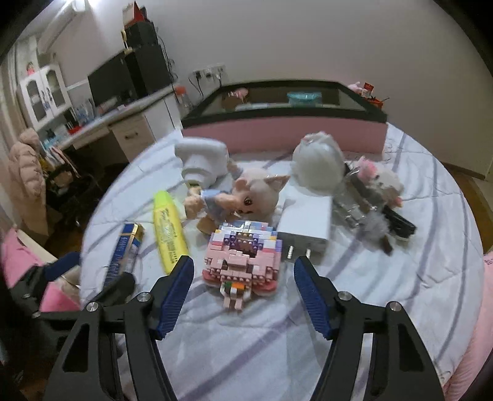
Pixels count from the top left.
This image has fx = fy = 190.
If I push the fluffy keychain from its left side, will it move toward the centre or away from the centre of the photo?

away from the centre

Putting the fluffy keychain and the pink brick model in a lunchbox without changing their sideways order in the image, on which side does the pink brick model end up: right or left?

left

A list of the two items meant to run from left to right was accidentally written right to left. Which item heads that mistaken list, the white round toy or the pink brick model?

the white round toy

